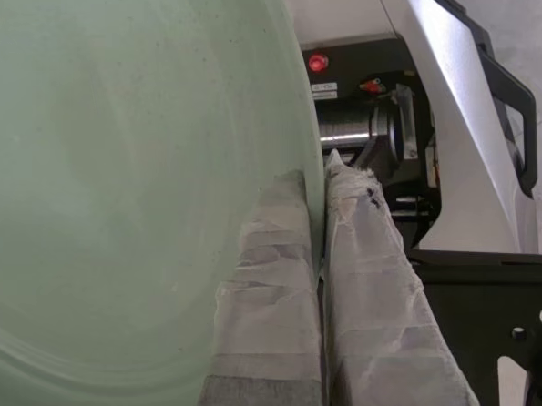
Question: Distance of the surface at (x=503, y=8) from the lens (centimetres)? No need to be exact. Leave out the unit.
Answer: 97

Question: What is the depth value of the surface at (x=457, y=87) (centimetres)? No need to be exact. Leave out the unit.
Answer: 81

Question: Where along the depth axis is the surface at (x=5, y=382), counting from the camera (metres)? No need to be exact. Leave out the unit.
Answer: 0.20

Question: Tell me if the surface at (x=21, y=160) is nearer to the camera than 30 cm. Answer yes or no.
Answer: Yes.

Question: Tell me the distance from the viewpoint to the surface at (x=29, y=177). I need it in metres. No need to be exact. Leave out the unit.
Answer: 0.21

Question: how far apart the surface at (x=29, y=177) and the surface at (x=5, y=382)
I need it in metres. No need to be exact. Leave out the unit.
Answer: 0.07

